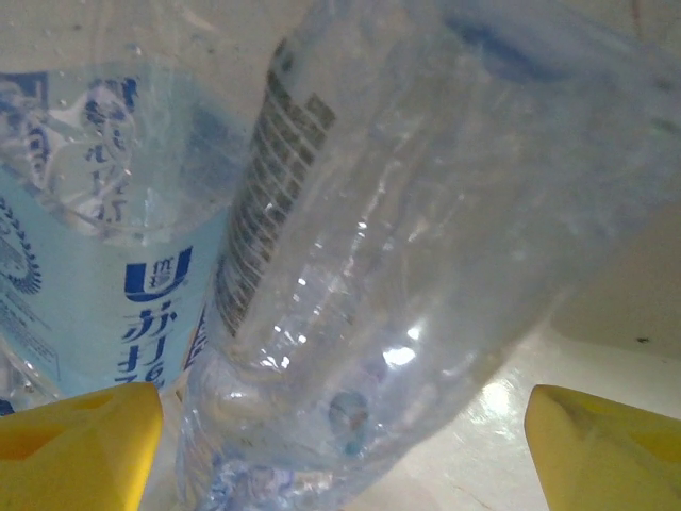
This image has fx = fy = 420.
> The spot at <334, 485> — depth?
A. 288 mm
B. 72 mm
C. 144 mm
C.
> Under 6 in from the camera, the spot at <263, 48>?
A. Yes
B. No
A.
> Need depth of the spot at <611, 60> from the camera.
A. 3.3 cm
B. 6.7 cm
B.
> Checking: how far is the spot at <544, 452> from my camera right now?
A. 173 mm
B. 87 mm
B.
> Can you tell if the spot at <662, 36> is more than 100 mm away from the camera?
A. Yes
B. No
B.
